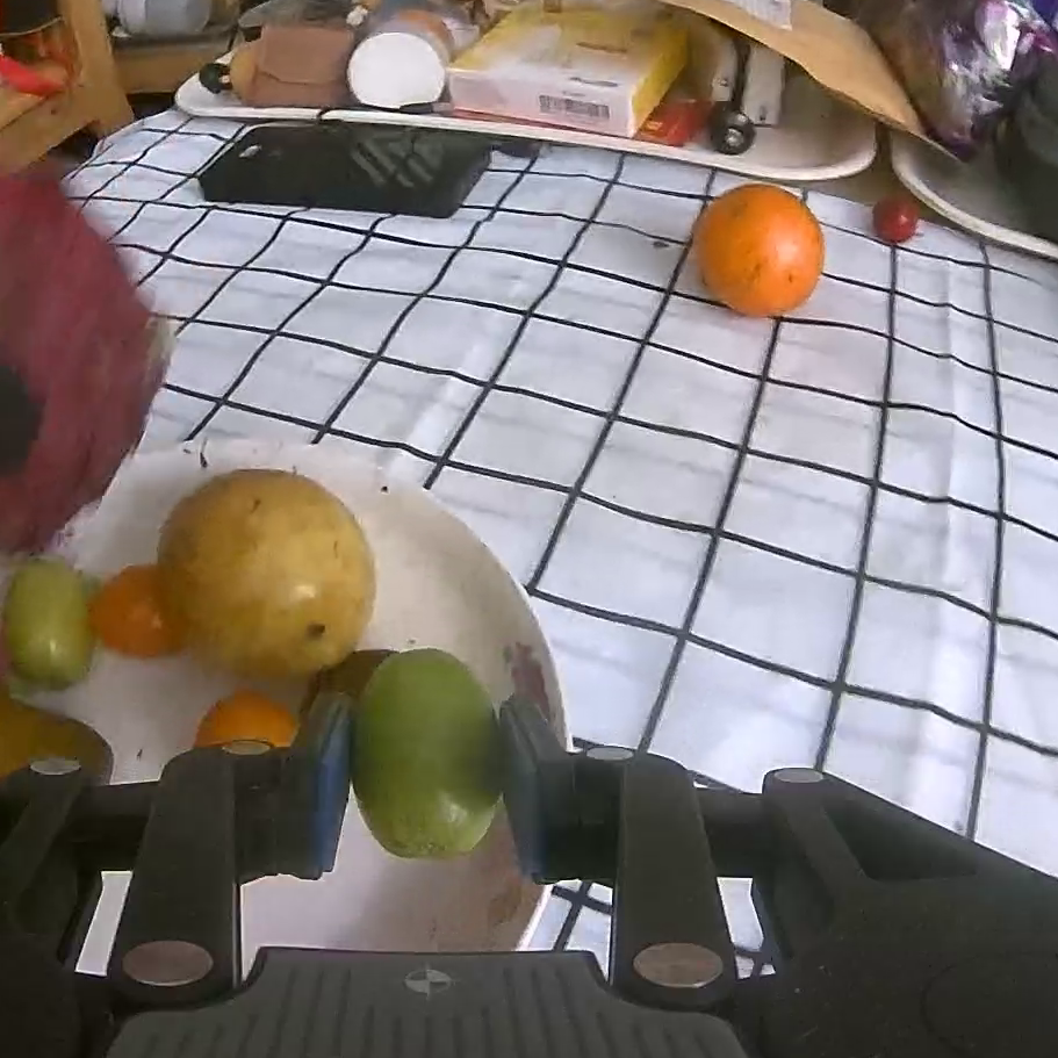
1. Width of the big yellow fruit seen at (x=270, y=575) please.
roughly 2.2 inches
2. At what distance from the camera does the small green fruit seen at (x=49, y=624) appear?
It's roughly 9.0 inches from the lens.
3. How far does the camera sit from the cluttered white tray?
I'd say 15.4 inches.
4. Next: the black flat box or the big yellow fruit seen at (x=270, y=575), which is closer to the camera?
Closer: the big yellow fruit
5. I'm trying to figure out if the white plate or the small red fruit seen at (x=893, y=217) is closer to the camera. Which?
It's the white plate.
